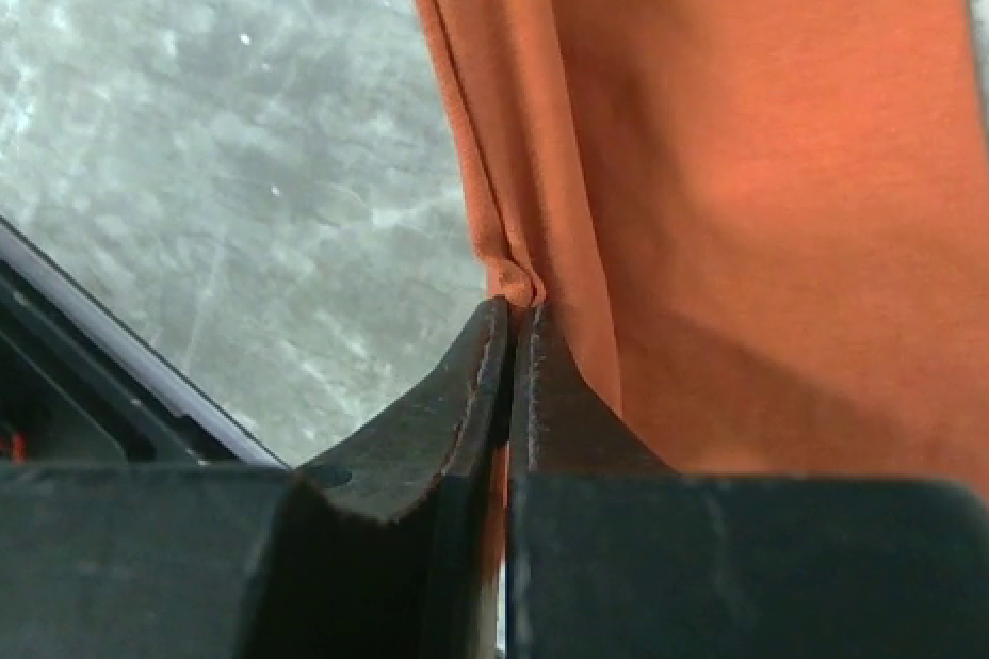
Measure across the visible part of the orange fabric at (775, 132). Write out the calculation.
True size ≈ 9.3 cm
Edge pixels: (466, 179), (976, 102)
Size in pixels = sqrt((976 - 466)^2 + (179 - 102)^2) = 516 px
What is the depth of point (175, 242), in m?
0.273
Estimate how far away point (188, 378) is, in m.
0.281
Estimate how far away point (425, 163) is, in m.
0.215
